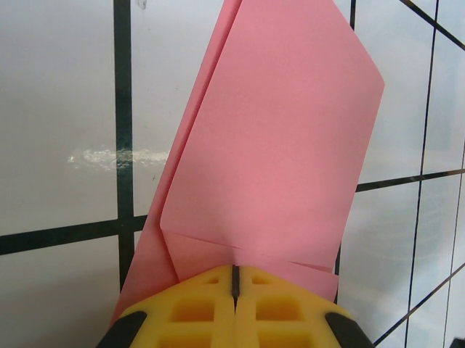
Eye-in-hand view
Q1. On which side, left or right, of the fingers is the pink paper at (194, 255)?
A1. left

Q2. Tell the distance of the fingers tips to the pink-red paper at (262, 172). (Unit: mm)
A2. 37

